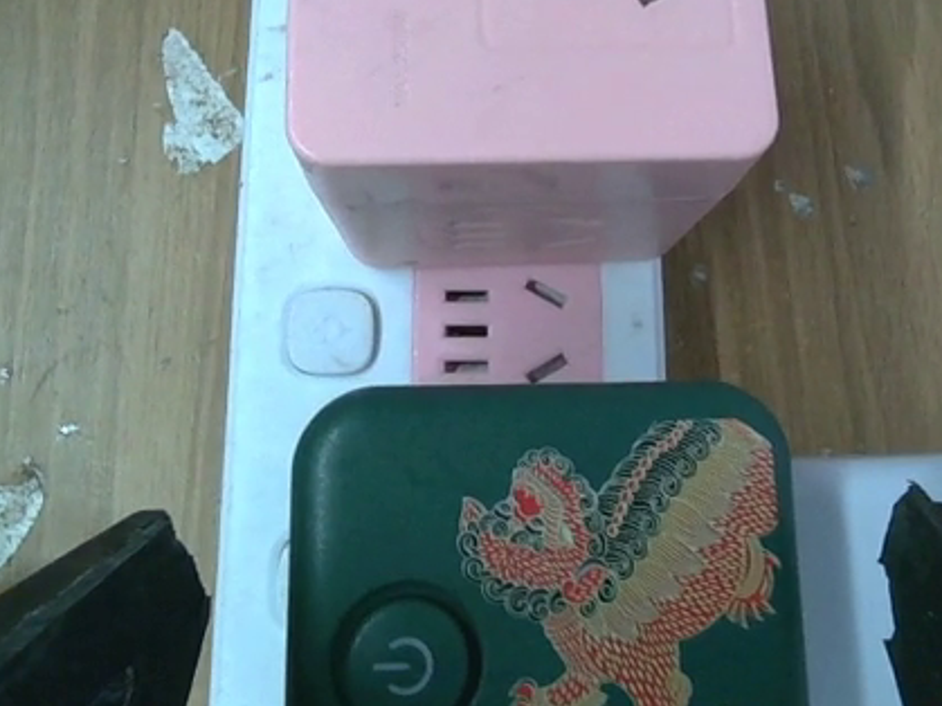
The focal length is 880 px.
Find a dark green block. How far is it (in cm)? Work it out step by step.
Location: (608, 576)
Edge pixels: (291, 587), (796, 587)
Apparent span = 796 − 291 = 505 px
Actual span ≈ 5.4 cm
Distance from the camera = focal length × actual span / apparent span = 880 × 5.4 / 505 = 9.4 cm
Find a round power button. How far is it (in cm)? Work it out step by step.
Location: (408, 657)
Edge pixels: (348, 651), (466, 681)
Apparent span = √((466 − 348)² + (681 − 651)²) = 122 px
Actual span ≈ 1.2 cm
Distance from the camera = focal length × actual span / apparent span = 880 × 1.2 / 122 = 8.7 cm
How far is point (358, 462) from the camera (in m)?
0.094
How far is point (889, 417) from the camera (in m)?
0.188
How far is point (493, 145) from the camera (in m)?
0.102
